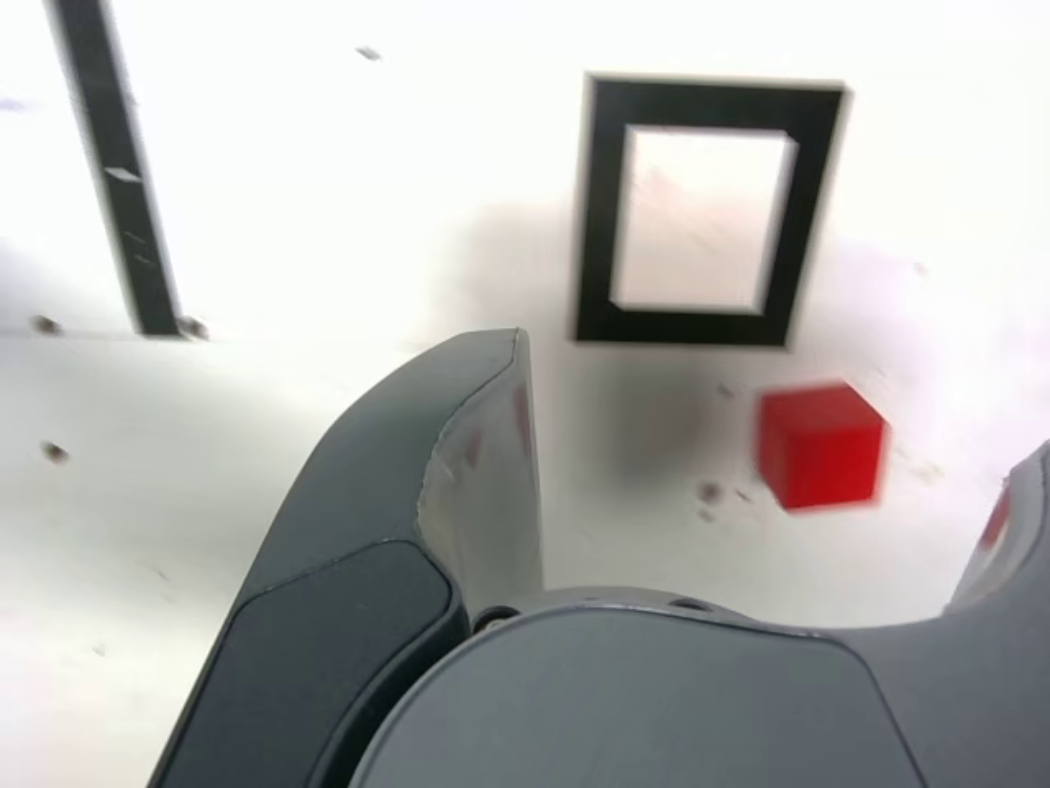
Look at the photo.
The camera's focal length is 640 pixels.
teleop here, will the red cube fit between the pads at 3 cm open? Nope
Where along the depth axis is the red cube, counting from the camera? No need to be exact. 26 cm from the camera.
